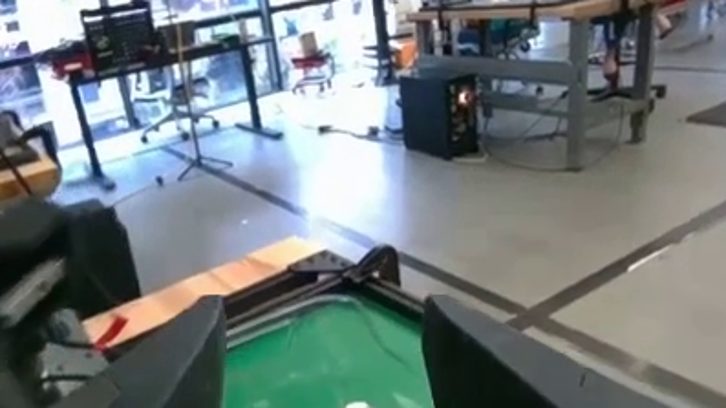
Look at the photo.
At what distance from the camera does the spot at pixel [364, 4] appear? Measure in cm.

It's about 519.6 centimetres away.

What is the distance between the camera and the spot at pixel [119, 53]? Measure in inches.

The depth is 154.1 inches.

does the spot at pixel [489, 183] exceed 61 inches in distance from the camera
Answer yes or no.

yes

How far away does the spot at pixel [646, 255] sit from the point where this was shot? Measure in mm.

Looks like 2535 millimetres.

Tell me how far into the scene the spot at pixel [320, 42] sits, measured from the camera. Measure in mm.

The spot at pixel [320, 42] sits about 5099 millimetres away.

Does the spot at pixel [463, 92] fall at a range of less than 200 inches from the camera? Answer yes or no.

yes

